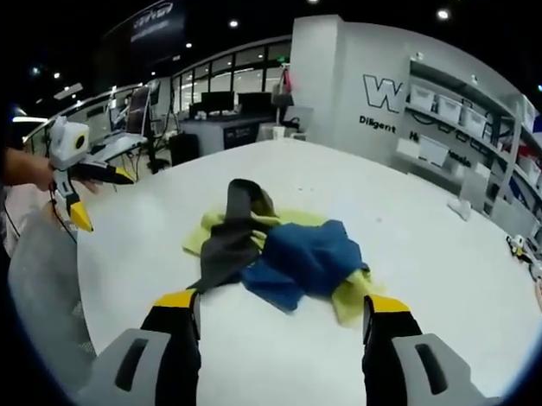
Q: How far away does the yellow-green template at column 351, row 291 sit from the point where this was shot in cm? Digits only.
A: 19.9
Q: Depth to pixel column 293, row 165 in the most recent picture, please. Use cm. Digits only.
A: 68.0
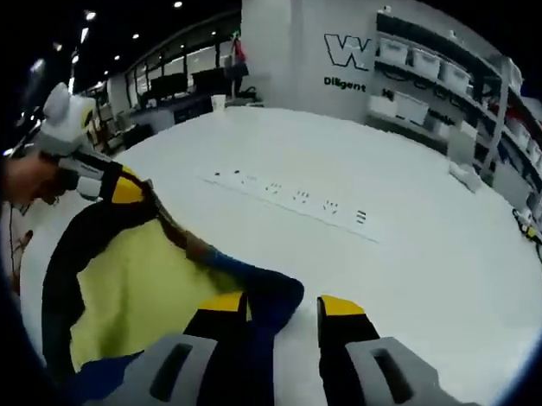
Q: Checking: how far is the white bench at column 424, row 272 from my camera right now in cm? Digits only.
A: 14.5
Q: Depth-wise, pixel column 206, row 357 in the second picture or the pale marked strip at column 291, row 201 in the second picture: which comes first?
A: pixel column 206, row 357 in the second picture
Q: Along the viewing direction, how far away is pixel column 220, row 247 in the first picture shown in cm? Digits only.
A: 27.6
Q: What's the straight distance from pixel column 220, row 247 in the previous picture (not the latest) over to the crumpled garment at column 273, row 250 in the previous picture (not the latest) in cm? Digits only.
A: 8.4
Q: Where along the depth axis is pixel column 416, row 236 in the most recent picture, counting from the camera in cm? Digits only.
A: 18.7
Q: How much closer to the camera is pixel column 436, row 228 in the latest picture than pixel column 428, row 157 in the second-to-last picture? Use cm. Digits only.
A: 125.1
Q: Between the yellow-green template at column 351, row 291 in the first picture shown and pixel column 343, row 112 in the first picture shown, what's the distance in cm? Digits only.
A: 263.3
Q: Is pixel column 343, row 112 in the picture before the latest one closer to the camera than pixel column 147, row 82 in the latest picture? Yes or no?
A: Yes
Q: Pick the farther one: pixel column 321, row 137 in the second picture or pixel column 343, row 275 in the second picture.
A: pixel column 321, row 137 in the second picture
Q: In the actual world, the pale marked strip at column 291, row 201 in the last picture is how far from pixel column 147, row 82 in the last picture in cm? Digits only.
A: 605.8
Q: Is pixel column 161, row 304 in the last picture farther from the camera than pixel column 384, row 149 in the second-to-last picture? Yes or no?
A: No
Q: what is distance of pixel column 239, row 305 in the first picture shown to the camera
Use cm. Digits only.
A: 21.6
